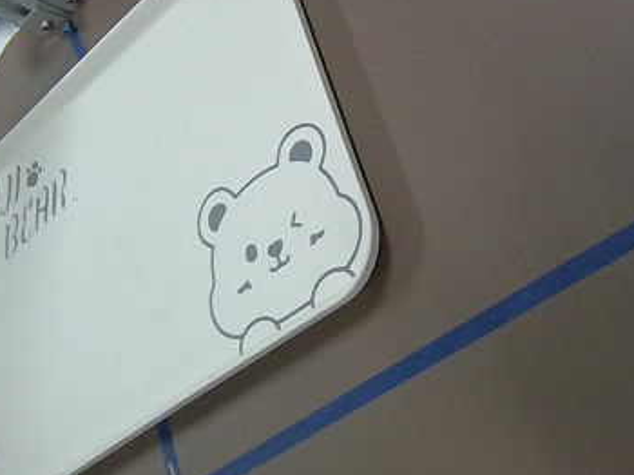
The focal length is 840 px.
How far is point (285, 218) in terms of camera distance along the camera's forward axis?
46.1 centimetres

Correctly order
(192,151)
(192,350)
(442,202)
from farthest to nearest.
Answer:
1. (192,151)
2. (192,350)
3. (442,202)

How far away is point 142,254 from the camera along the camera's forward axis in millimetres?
540

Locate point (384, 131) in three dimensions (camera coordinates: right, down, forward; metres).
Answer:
(0.035, -0.054, 0.425)

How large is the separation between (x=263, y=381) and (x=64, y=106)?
29.1cm

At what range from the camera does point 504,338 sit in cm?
36.1

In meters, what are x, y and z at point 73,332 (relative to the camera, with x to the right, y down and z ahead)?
(-0.158, 0.062, 0.575)

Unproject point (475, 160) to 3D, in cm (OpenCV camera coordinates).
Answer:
(7.4, -3.6, 38.6)

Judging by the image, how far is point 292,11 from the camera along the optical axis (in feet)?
1.591

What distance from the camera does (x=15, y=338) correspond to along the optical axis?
62.2 cm

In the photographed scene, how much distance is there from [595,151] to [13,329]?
0.446m

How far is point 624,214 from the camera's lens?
332mm

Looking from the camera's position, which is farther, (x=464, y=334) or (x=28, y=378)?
(x=28, y=378)

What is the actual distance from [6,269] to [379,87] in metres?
0.350

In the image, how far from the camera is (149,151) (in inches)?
21.79

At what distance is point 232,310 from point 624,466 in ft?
0.767

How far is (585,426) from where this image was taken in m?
0.330

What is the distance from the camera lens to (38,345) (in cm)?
59.9

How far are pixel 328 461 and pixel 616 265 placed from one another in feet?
0.569

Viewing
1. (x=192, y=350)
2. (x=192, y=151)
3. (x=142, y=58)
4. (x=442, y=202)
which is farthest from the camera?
(x=142, y=58)

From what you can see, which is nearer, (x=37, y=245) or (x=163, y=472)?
(x=163, y=472)

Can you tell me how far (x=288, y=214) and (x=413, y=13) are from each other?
12.6 centimetres
